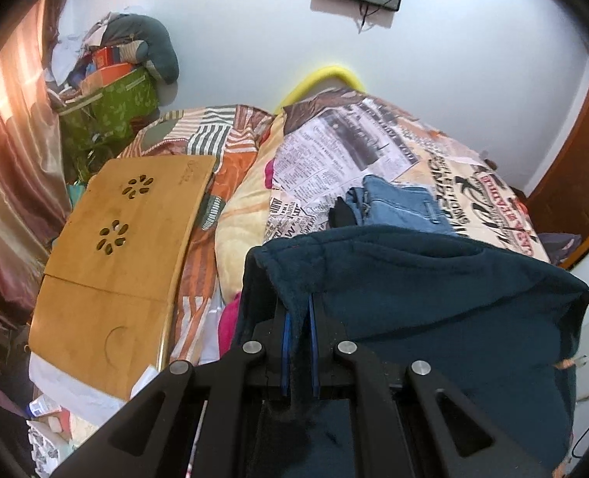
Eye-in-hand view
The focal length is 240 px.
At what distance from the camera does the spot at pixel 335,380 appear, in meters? 0.064 m.
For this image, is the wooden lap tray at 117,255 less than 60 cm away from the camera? Yes.
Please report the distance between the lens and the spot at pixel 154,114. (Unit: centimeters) 104.4 cm.
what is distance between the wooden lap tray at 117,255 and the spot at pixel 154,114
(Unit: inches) 44.8 in.
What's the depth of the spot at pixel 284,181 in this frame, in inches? 17.0 in.
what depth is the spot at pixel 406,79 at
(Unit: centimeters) 99.1 cm.
